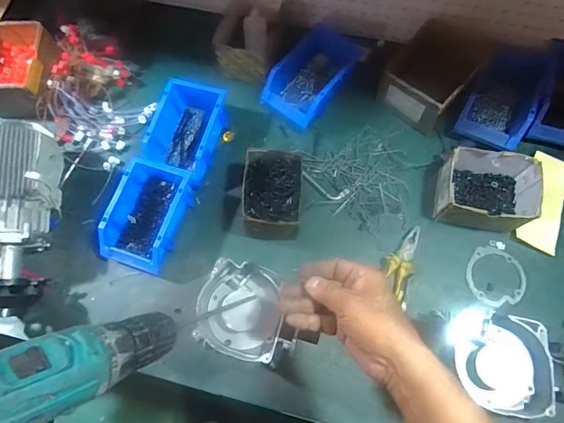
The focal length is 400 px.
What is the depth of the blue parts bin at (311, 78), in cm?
78.6
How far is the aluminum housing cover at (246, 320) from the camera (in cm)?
51.8
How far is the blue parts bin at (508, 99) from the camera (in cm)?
75.7
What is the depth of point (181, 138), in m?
0.731
